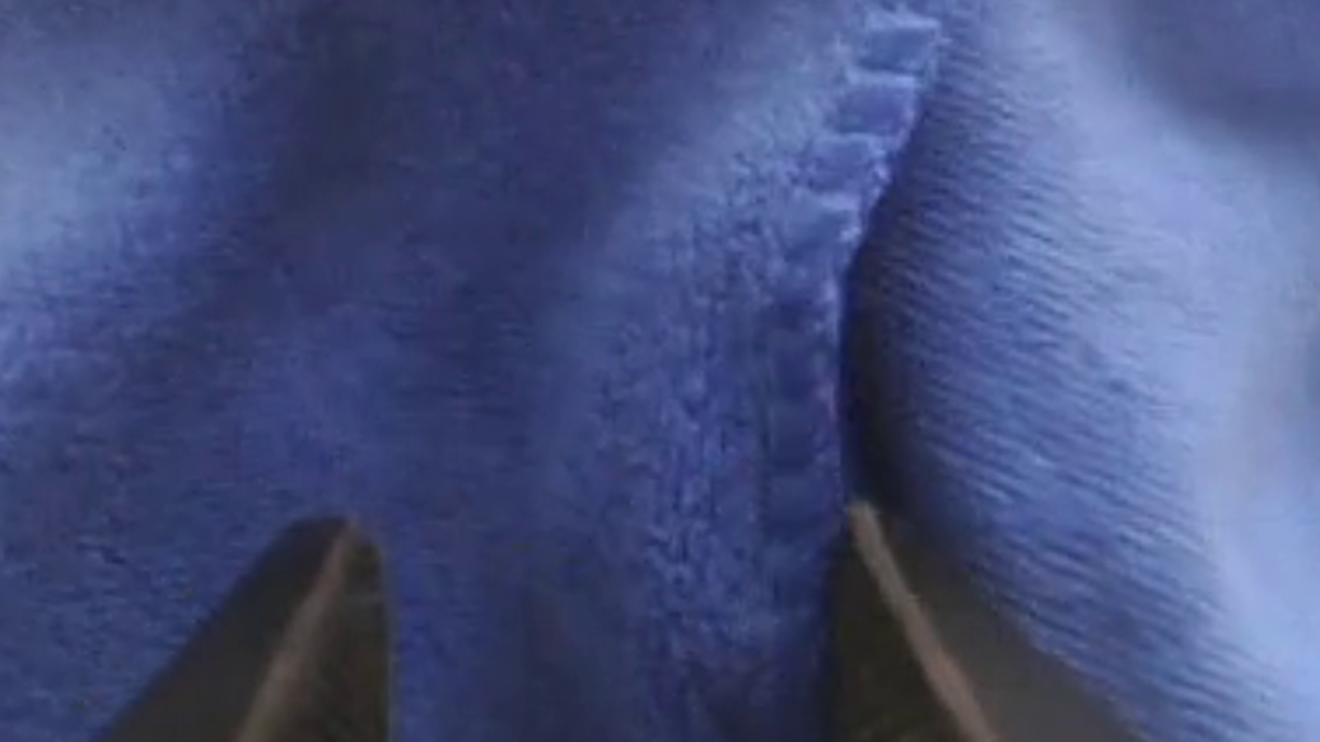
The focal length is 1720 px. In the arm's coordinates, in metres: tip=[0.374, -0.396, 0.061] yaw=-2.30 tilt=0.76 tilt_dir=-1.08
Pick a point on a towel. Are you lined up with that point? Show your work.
Towel: at (523, 54)
Going straight down, the gripper lands at: (563, 655)
Error right in the image ≈ -0.008 m
Error up in the image ≈ 0.042 m
Image right, in the arm's axes = (cos(yaw), sin(yaw)) = (cos(-2.30), sin(-2.30)) = (-0.666, -0.746)
Image up, in the arm's axes = (-sin(yaw), cos(yaw)) = (0.746, -0.666)
Move = error right × image right + error up × image up = -0.008 × (-0.666, -0.746) + 0.042 × (0.746, -0.666) = (0.037, -0.022) m
New position = tip + move = (0.374, -0.396) + (0.037, -0.022) = (0.411, -0.418) m
Length of the move = √(0.037² + (-0.022)²) = 0.043 m
Lined up (within 0.02 m)? 0.043 ≥ 0.02, so no
